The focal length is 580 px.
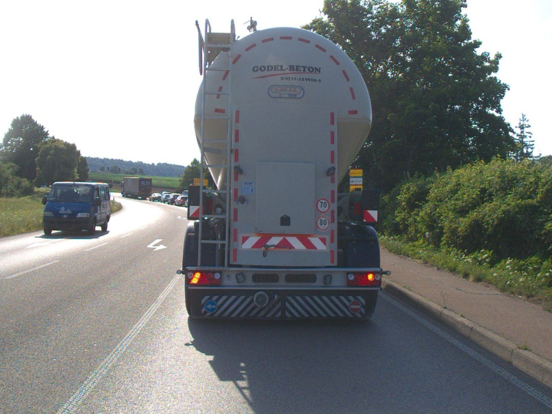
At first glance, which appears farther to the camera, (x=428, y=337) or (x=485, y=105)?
(x=485, y=105)

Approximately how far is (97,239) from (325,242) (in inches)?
618

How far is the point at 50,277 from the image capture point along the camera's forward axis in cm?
1109

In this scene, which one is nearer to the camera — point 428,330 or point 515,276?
point 428,330

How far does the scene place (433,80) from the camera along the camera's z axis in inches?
1095

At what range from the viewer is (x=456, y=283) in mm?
10516

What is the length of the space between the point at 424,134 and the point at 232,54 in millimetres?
23177

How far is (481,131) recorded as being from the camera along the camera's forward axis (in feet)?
87.6

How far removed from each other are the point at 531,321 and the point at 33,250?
1404 cm

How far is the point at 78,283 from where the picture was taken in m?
10.6

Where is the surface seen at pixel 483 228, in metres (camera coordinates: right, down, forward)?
(4.59, 0.46, 12.78)

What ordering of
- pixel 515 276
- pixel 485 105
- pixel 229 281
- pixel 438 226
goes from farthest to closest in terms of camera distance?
pixel 485 105 → pixel 438 226 → pixel 515 276 → pixel 229 281

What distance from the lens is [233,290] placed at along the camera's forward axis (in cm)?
710

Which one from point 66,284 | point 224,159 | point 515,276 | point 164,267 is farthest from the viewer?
point 164,267

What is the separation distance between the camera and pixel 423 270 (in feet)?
41.1

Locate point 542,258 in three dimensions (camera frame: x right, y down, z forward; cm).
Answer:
(473, 87, 1026)

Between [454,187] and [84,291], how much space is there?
10400mm

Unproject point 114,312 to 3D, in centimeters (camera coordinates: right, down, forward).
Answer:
(-222, 138, 792)

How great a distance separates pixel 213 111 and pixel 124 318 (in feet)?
9.18

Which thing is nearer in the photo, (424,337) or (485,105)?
(424,337)

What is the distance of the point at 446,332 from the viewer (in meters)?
7.11

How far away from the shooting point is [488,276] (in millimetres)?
10599

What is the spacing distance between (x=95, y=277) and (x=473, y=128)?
20419mm
